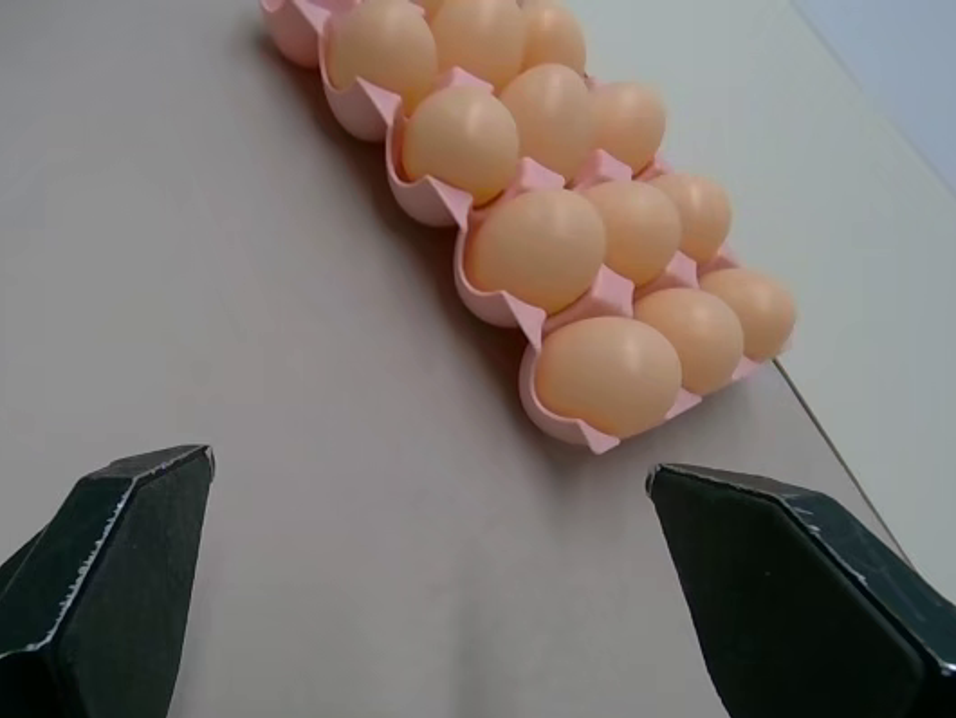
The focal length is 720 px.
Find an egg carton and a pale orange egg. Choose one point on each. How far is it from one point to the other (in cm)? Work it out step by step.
Egg carton: at (307, 35), depth ≈ 26.1 cm
Pale orange egg: at (534, 251), depth ≈ 22.3 cm
Difference across the image ≈ 11.8 cm
Depth difference = 26.1 − 22.3 = 3.8 cm
Straight-line distance = √(difference across the image² + depth difference²) = √(11.8² + 3.8²) = 12.4 cm
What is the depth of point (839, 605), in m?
0.065
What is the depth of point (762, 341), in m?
0.262
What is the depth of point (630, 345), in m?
0.217
